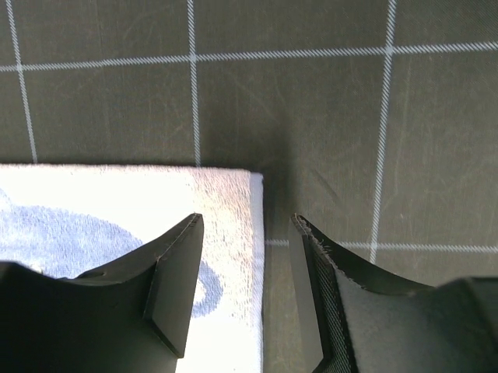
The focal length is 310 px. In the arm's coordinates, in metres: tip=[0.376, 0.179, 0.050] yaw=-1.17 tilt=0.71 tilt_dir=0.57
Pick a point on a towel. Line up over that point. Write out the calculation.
Towel: at (71, 219)
Spot straight below the gripper: (253, 206)
Offset right in the picture ≈ -0.118 m
Offset up in the picture ≈ -0.013 m
Picture right, in the arm's axes = (cos(yaw), sin(yaw)) = (cos(-1.17), sin(-1.17)) = (0.390, -0.921)
Picture up, in the arm's axes = (-sin(yaw), cos(yaw)) = (0.921, 0.390)
Move = offset right × picture right + offset up × picture up = -0.118 × (0.390, -0.921) + (-0.013) × (0.921, 0.390) = (-0.058, 0.104) m
Target = tip + move = (0.376, 0.179) + (-0.058, 0.104) = (0.318, 0.283) m
Length of the move = √((-0.058)² + 0.104²) = 0.119 m
Already lined up (within 0.02 m)? 0.119 ≥ 0.02, so no
